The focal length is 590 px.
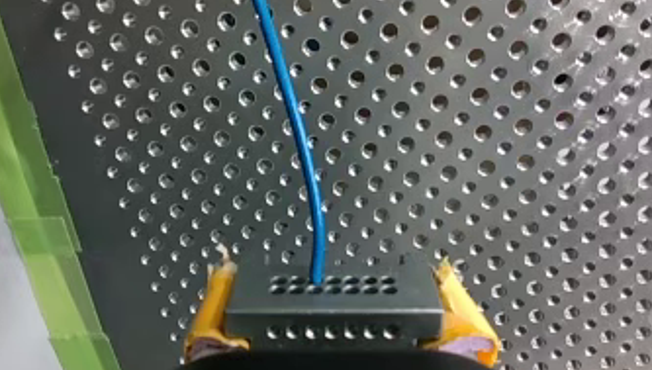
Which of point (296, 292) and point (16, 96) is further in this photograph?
point (16, 96)

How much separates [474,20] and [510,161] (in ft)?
0.251

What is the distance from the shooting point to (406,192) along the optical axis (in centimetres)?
33.2

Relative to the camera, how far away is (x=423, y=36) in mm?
296

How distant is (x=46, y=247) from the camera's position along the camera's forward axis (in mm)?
373

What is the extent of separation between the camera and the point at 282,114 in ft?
1.052

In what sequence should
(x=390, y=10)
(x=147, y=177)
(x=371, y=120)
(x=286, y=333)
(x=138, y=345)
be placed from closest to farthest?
(x=286, y=333) → (x=390, y=10) → (x=371, y=120) → (x=147, y=177) → (x=138, y=345)

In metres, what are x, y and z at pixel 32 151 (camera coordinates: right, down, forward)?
(-0.172, -0.019, 0.346)

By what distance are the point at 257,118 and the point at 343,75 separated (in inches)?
2.09

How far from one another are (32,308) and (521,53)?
34.6 centimetres

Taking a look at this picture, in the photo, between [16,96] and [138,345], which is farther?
[138,345]

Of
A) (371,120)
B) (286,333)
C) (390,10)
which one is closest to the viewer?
(286,333)

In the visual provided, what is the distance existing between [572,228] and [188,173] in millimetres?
220

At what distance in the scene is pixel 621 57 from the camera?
29.2cm

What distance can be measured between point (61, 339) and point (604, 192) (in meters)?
0.357

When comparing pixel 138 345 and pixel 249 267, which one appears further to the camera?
pixel 138 345

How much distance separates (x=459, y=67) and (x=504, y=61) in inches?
0.86

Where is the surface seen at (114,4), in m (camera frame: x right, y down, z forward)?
(-0.109, -0.092, 0.307)

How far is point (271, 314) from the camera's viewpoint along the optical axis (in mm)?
109

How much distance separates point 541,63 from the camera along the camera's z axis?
0.298 metres

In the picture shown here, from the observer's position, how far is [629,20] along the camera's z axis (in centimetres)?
28.4

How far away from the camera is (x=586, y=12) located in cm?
28.7

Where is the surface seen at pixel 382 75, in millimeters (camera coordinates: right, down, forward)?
(29, -56, 306)
